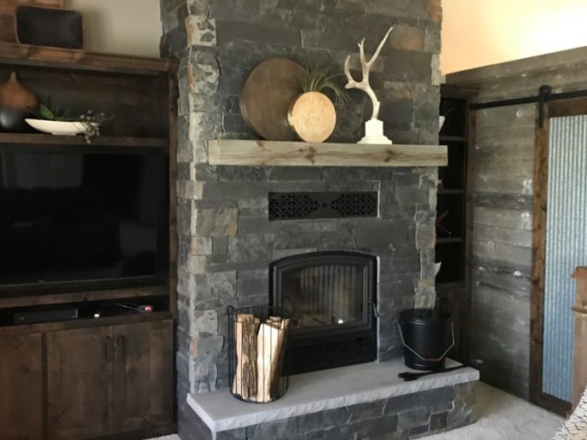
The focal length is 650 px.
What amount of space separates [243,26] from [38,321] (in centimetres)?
190

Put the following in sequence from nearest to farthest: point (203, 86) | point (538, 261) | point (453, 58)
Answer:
point (203, 86) < point (538, 261) < point (453, 58)

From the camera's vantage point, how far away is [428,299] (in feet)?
13.5

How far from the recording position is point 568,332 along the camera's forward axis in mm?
4011

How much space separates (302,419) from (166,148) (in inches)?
66.7

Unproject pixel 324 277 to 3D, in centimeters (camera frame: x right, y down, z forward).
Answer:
(18, 34, 382)

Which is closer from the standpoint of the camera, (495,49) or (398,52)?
(398,52)

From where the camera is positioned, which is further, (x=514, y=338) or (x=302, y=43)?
(x=514, y=338)

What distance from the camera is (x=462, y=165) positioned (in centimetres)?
478

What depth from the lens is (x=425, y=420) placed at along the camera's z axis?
3.74 m

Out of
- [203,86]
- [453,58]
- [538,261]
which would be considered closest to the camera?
[203,86]

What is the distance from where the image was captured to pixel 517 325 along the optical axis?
4.40m

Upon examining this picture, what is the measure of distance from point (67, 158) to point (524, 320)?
307 cm

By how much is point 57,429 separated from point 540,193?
320 cm

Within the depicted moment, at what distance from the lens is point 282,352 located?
3.33m

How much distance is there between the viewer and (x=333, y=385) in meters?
3.54

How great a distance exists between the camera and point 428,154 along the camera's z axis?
3.82 metres

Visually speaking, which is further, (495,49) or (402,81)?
(495,49)

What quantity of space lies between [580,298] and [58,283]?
110 inches

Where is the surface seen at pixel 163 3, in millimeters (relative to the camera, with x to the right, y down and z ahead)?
(-777, -1288, 3852)

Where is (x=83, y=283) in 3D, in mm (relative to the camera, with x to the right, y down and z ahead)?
(-1165, 351, 3613)

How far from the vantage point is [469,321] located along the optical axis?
4773 mm

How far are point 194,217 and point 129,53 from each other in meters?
1.20
